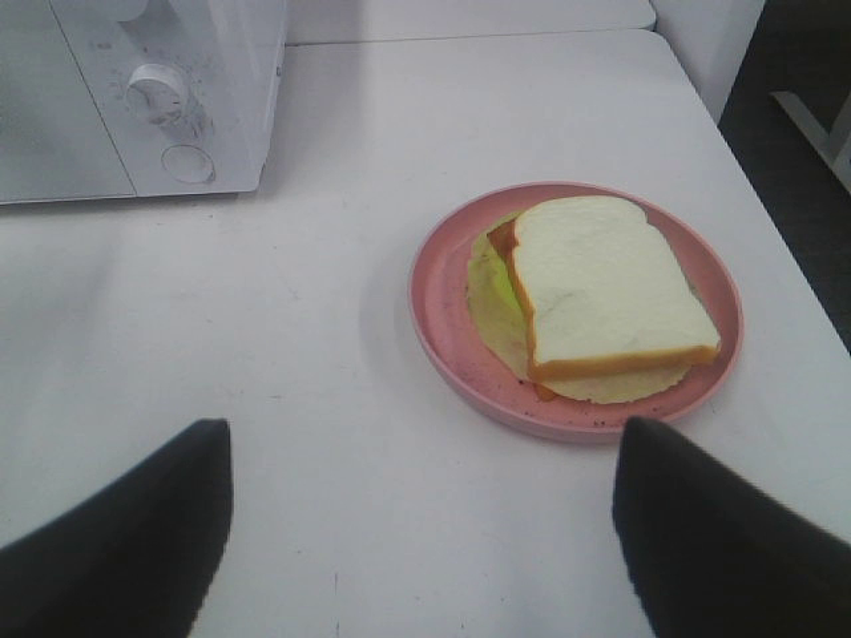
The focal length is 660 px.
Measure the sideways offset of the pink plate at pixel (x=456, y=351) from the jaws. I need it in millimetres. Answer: Right: 26 mm.
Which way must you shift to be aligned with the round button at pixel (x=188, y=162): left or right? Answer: Left.
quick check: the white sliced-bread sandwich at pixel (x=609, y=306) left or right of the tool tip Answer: Right.
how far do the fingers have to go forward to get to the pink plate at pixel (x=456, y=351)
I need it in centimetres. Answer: 28.7 cm.
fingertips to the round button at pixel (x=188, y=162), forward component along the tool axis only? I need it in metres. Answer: 0.396 m.
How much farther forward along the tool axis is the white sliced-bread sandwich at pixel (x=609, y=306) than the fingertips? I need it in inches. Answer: 10.5 in.
